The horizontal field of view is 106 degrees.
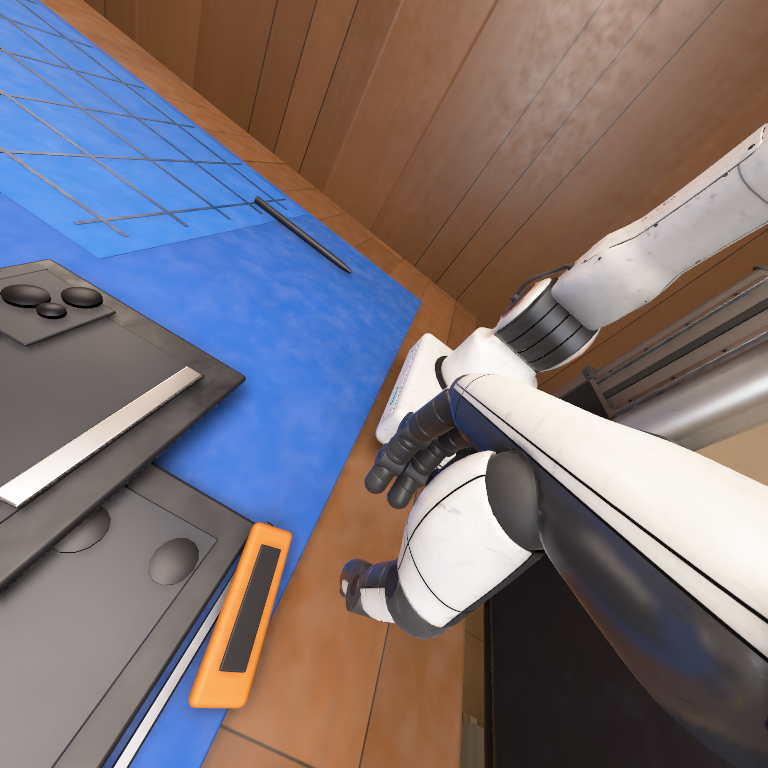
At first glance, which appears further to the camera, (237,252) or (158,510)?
(237,252)

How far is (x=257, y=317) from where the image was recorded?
51.1cm

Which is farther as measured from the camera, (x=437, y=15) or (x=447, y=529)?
(x=437, y=15)

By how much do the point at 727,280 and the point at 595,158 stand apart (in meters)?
0.753

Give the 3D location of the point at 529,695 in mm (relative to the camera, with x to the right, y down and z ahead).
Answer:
(260, 556, 517)

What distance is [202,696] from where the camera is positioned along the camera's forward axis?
0.702ft

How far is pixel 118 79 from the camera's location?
759 mm

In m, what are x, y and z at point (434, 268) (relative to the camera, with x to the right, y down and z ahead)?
(0.255, -0.584, 1.464)

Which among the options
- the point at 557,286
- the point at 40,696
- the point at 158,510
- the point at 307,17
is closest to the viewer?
the point at 40,696

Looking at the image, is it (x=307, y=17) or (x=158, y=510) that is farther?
(x=307, y=17)

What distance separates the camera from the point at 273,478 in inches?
14.07

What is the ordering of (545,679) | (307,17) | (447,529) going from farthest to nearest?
(307,17)
(545,679)
(447,529)

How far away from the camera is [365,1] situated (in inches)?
40.29

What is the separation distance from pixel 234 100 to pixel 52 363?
163.2cm

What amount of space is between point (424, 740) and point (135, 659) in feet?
0.927

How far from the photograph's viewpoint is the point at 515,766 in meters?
0.475

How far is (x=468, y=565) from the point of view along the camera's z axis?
0.095m

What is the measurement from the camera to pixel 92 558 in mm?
229

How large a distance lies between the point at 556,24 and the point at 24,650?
1.734 metres

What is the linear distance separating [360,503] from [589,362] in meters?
1.600

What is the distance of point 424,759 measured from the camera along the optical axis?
0.282 m

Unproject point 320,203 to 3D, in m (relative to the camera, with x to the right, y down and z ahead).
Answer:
(-0.229, -0.651, 1.044)

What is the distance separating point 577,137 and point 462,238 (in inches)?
19.93
